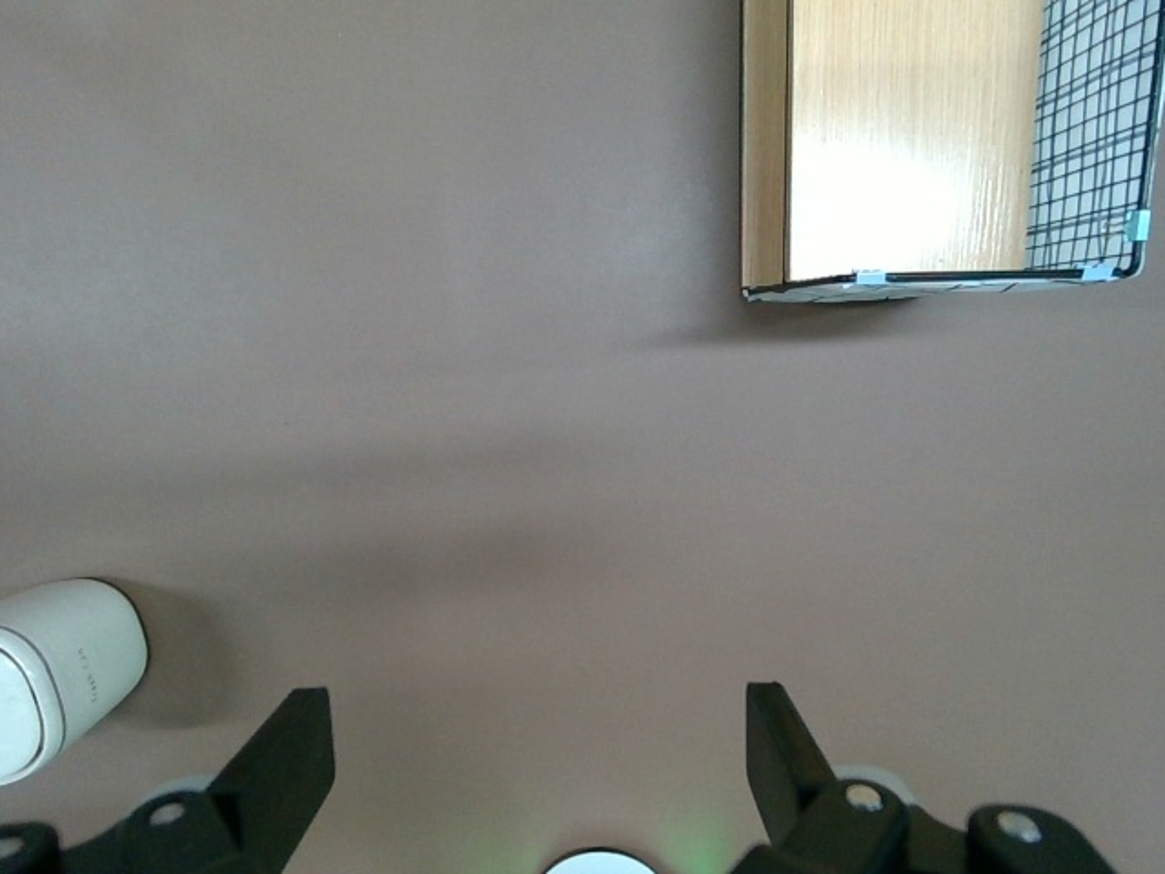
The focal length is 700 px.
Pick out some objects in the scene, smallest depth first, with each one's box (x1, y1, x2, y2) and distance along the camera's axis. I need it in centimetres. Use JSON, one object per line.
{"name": "wooden wire mesh box", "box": [741, 0, 1165, 300], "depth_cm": 43.9}
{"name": "white cylindrical bottle", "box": [0, 579, 147, 785], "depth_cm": 56.7}

